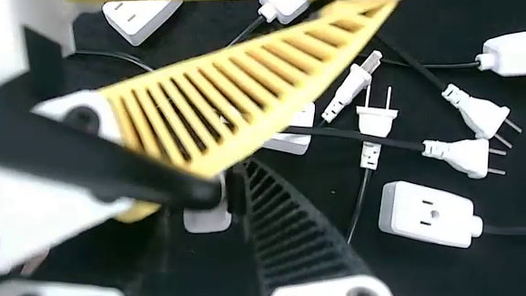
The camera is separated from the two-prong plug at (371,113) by 10.3 in.
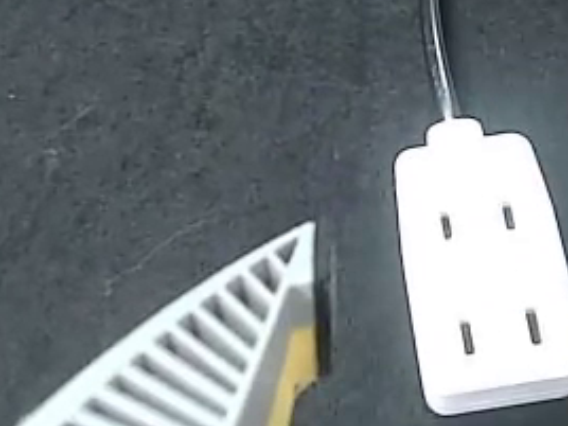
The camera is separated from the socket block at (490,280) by 6.7 in.
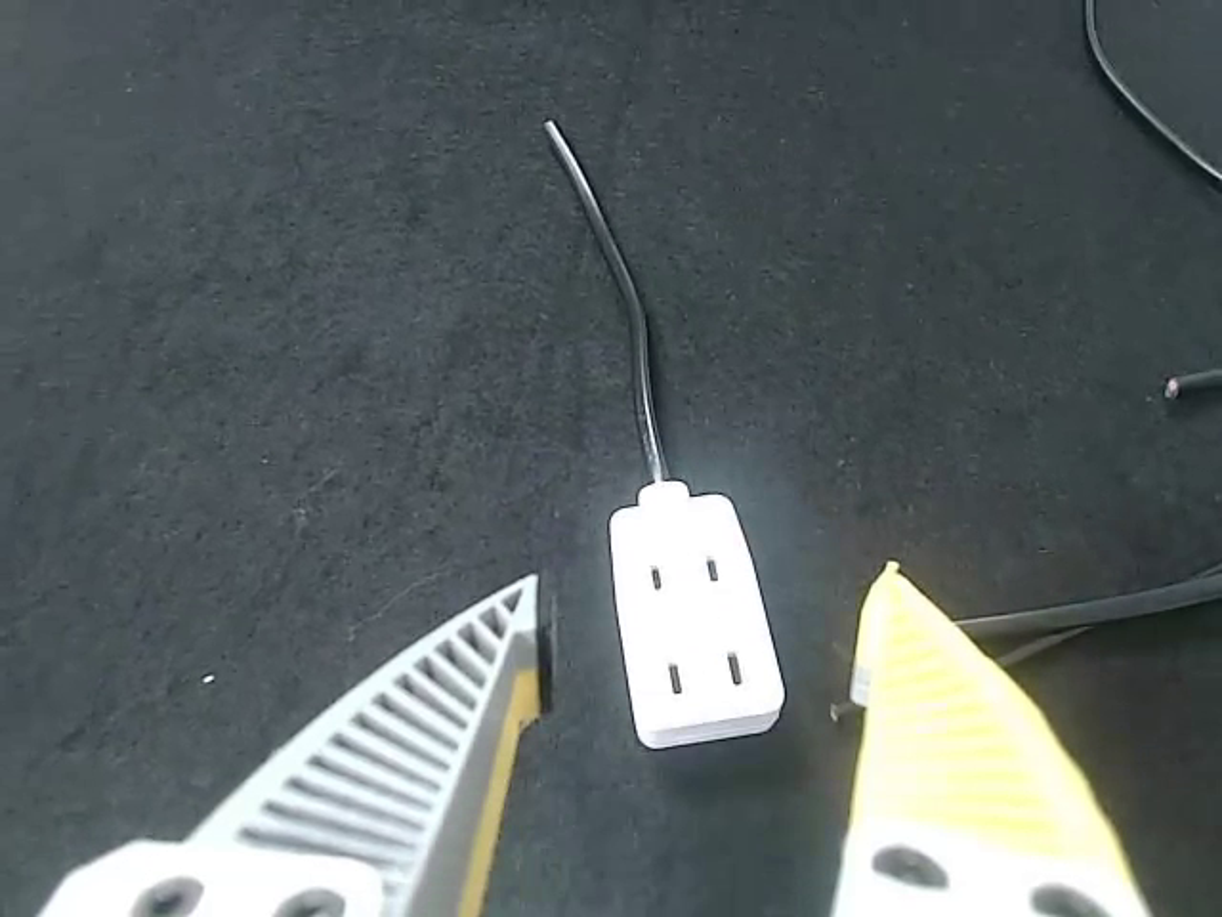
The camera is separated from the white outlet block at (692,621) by 6.6 in.
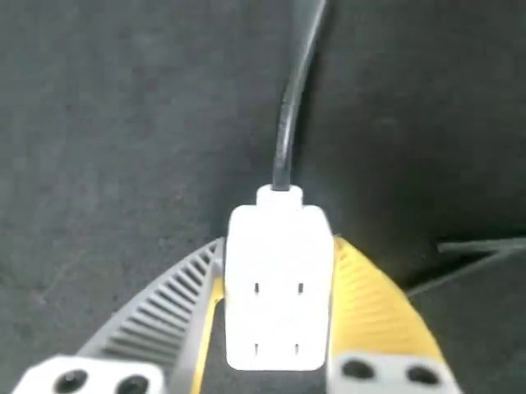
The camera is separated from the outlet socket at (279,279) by 3.6 in.
